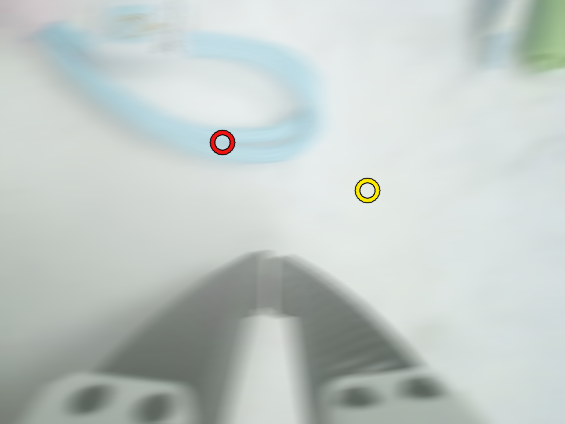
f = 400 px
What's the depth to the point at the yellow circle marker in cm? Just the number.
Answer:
15.7
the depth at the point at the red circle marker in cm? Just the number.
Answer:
14.8
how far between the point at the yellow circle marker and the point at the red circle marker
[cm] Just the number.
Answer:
5.9
